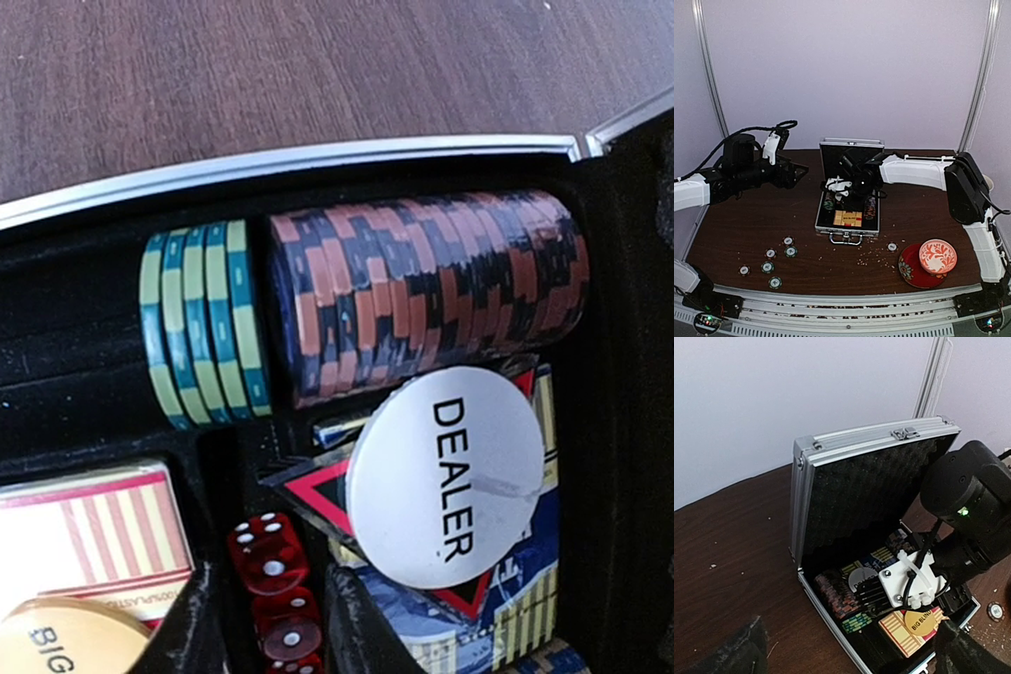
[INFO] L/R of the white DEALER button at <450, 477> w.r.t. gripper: Right
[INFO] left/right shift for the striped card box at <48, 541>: 5 cm to the left
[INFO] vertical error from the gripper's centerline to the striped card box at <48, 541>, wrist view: 1 cm up
